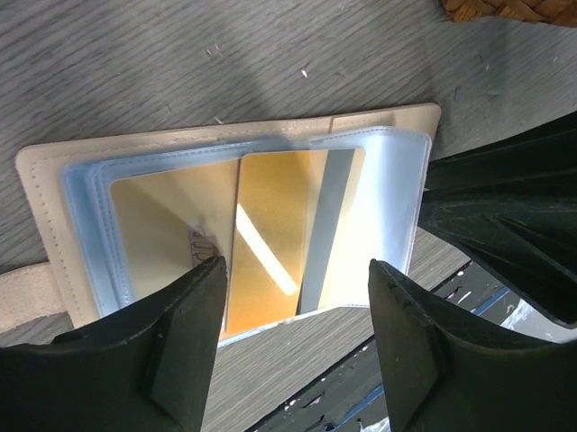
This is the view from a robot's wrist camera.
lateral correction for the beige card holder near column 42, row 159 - left
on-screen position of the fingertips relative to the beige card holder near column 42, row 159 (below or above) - below
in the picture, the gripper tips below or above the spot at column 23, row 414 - above
